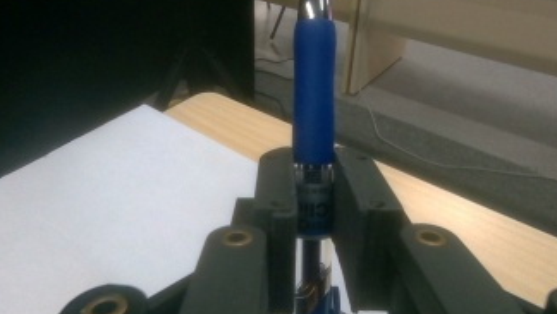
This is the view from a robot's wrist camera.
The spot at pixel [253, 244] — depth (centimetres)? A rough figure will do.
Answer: approx. 7 centimetres
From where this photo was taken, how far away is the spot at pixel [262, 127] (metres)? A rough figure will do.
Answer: approx. 0.45 metres
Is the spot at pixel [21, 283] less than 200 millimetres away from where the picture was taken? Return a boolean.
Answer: false
